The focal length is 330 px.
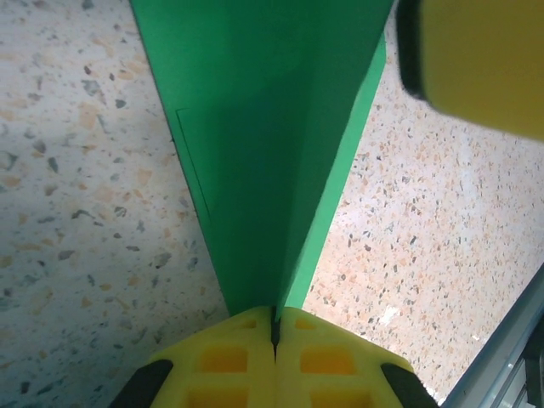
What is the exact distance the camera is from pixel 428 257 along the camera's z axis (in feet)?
0.528

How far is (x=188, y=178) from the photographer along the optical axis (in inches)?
3.28

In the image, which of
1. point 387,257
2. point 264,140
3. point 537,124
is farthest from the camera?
point 387,257

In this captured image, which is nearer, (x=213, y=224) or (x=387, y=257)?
(x=213, y=224)

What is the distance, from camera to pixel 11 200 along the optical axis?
2.47 inches

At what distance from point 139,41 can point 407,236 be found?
0.420 ft

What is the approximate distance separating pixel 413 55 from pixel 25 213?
7.3 cm

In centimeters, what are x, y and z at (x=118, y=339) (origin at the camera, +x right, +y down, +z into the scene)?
(-3.5, 3.1, 7.6)

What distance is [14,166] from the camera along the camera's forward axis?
63mm

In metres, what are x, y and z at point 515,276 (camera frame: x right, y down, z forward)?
(0.179, 0.054, 0.240)

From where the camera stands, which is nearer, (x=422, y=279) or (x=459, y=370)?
(x=422, y=279)

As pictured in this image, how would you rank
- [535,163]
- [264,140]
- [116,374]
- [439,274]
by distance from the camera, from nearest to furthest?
[116,374] → [264,140] → [439,274] → [535,163]

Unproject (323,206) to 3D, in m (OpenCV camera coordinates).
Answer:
(0.018, 0.001, 0.113)

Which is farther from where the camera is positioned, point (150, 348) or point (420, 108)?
point (420, 108)

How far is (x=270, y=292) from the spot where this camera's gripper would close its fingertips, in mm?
10

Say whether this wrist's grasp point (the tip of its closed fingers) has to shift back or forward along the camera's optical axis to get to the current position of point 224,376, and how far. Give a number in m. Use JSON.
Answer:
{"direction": "back", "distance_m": 0.034}

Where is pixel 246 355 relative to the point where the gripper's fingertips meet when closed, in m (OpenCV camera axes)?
(-0.006, -0.003, -0.025)

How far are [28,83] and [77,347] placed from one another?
55 mm

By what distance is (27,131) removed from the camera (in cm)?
6.4

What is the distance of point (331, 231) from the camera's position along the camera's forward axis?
4.63 inches

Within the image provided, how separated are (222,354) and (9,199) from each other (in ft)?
0.171

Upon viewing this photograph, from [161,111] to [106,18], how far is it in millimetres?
22

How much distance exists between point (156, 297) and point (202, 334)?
0.016 metres

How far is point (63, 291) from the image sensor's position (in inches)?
2.70

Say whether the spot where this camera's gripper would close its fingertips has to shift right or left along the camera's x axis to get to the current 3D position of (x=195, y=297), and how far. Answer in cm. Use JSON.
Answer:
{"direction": "left", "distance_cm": 2.1}

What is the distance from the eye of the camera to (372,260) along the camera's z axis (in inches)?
5.25

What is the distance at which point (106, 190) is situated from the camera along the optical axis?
0.239ft
